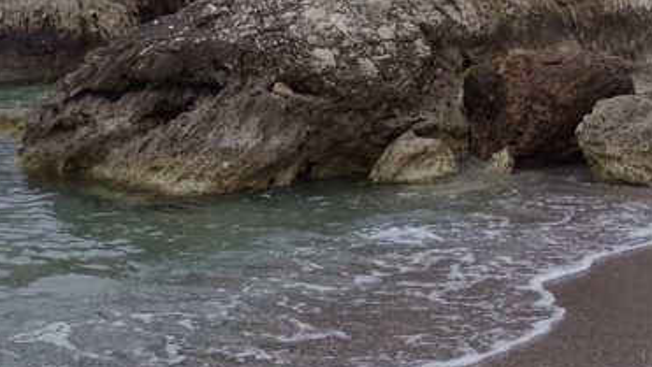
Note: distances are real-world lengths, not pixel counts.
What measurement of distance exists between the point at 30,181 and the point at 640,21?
9332mm

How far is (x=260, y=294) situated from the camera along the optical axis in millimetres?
7712

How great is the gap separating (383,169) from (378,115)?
2.32ft

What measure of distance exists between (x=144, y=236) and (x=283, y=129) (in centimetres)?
278

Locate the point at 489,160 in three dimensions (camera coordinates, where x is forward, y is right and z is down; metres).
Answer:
(12.83, 1.88, -0.26)

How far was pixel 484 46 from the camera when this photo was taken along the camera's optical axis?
1805cm

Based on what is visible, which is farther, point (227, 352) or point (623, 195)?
point (623, 195)

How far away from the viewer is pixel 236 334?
6.78m

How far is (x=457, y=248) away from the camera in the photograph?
29.2 ft

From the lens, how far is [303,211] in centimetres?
1082

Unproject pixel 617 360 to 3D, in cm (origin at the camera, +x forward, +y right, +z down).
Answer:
(580, 151, 92)

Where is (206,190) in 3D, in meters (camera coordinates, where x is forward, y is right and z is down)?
(11.81, -1.26, 0.07)

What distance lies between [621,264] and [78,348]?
3.91 metres

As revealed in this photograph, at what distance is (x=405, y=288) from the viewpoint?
7.73m

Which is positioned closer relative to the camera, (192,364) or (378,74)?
(192,364)

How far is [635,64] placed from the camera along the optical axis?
47.6 ft

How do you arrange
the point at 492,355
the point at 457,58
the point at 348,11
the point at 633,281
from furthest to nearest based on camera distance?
the point at 457,58
the point at 348,11
the point at 633,281
the point at 492,355

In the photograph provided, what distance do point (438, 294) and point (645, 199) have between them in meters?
3.86

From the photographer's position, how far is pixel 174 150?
12287 mm

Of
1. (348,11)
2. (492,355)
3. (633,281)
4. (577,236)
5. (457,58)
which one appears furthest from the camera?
(457,58)

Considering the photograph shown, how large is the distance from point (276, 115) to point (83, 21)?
16914 mm

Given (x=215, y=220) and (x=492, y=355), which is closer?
(x=492, y=355)

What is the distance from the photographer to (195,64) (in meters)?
12.9
